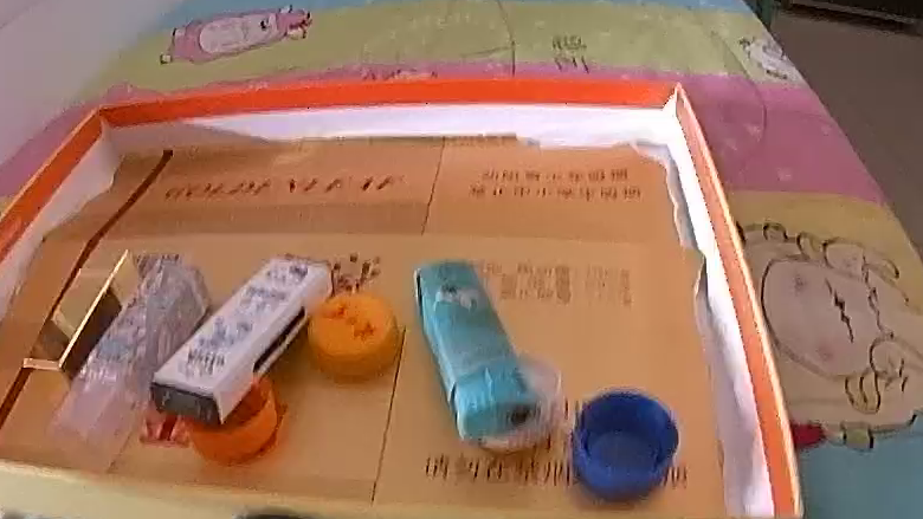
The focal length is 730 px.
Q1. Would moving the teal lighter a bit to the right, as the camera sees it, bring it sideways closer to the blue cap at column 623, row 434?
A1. yes

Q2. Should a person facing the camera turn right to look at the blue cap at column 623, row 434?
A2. no

